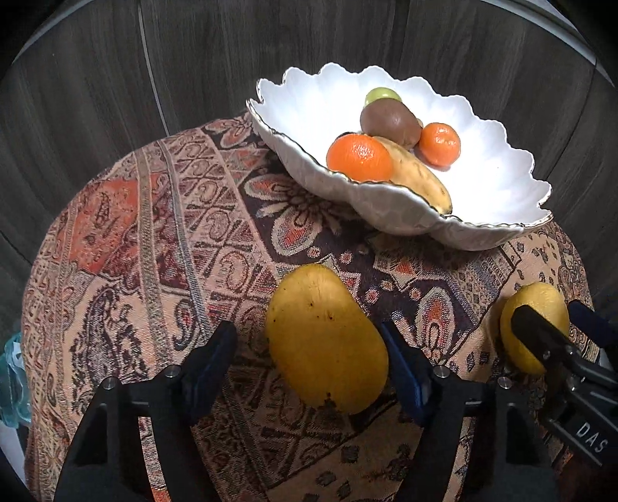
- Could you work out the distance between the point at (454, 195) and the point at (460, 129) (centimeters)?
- 12.1 centimeters
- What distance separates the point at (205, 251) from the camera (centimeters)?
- 15.0 centimeters
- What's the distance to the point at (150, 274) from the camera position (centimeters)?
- 13.8 centimeters
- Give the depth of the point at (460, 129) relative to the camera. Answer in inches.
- 8.5 inches
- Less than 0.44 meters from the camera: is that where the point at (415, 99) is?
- yes
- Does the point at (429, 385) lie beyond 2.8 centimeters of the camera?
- yes
